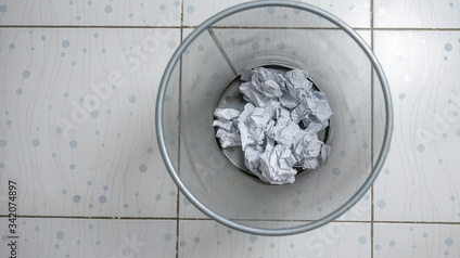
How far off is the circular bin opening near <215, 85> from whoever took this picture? Approximately 88.4 cm
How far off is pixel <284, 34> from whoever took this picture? Approximately 87.4 cm
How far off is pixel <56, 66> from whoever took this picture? Approximately 105.9 cm
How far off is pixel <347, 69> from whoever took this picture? Approximately 87.0 cm
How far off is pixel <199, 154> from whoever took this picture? Approximately 87.3 cm
